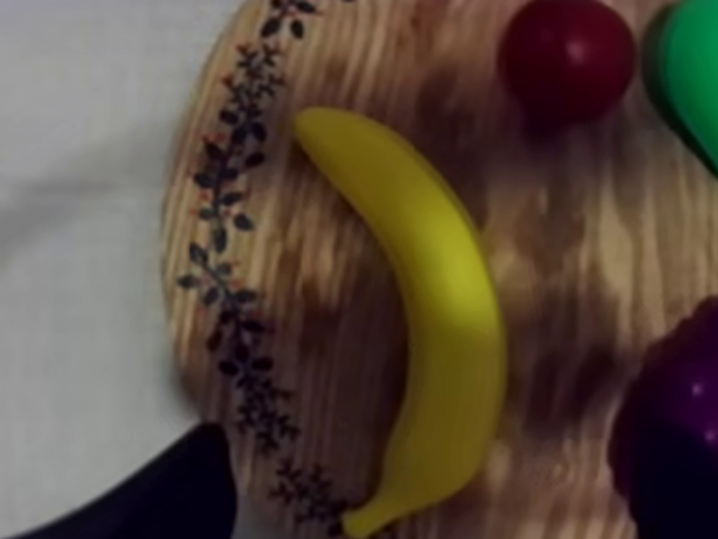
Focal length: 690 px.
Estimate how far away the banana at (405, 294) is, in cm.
22.6
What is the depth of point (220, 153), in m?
0.218
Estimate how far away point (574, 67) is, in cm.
20.9
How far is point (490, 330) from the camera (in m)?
0.211
